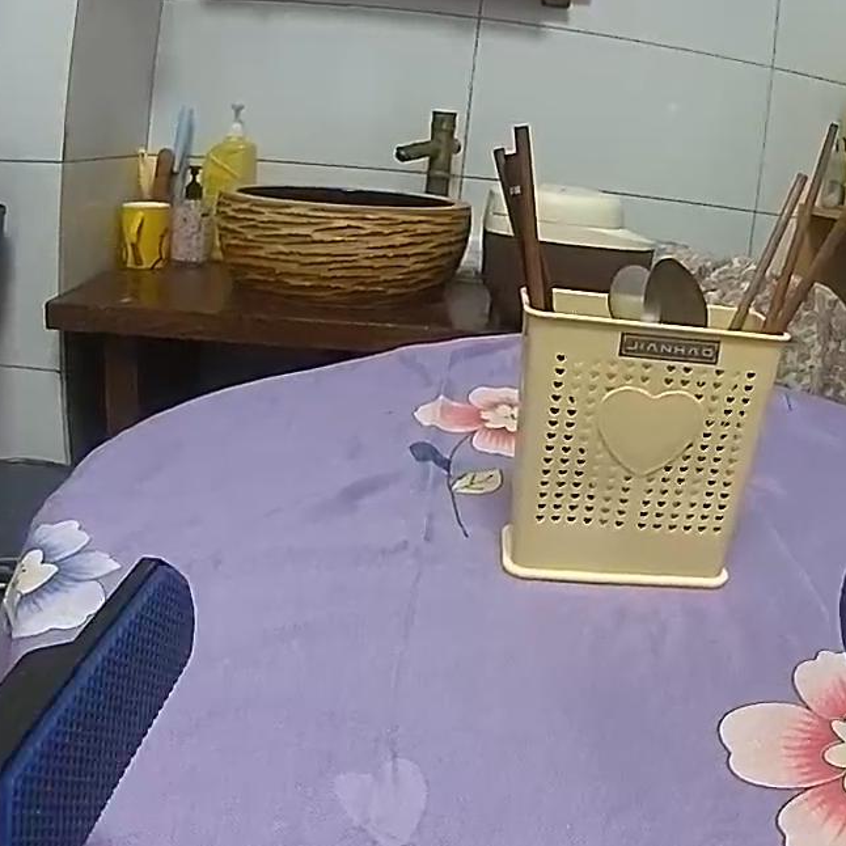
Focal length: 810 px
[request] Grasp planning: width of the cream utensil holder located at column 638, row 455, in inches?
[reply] My estimate is 5.1 inches.
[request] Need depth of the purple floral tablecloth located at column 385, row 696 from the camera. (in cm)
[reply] The camera is 32.4 centimeters from the purple floral tablecloth located at column 385, row 696.
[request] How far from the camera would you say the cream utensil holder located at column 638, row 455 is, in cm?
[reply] The cream utensil holder located at column 638, row 455 sits about 42.5 centimeters away.
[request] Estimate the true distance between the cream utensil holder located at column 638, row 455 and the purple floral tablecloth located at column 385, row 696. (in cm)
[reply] 18.4 centimeters or so.
